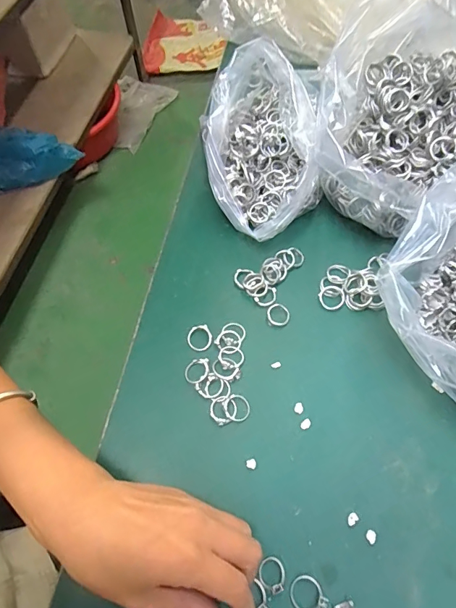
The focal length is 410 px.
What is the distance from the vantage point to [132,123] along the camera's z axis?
152.5 centimetres

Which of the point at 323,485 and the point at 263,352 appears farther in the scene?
the point at 263,352

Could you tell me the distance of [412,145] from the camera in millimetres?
374

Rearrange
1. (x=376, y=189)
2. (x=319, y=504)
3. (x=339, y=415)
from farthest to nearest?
(x=376, y=189)
(x=339, y=415)
(x=319, y=504)

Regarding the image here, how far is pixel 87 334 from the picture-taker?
114.2cm

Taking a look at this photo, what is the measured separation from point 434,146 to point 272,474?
1.031 feet

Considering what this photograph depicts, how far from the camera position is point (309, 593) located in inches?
10.82

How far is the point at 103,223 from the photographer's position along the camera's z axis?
1.335 meters

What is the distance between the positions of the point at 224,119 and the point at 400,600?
1.339 feet

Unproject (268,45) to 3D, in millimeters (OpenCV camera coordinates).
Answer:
(36, -231, 369)

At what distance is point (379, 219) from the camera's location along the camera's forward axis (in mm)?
393

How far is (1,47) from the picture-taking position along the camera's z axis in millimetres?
1190

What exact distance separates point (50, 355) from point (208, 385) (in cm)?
90.4

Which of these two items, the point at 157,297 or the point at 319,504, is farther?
the point at 157,297

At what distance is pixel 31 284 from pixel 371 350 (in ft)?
3.781

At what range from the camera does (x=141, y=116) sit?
1.521 meters

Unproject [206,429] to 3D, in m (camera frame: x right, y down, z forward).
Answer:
(-0.017, 0.100, 0.328)

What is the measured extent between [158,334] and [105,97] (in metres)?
1.193

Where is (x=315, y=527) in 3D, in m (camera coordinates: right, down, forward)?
(0.063, 0.161, 0.297)

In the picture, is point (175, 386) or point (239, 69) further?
point (239, 69)

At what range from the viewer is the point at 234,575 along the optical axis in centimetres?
23.0

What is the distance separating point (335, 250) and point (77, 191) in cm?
123.0

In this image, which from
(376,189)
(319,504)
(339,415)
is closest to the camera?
(319,504)
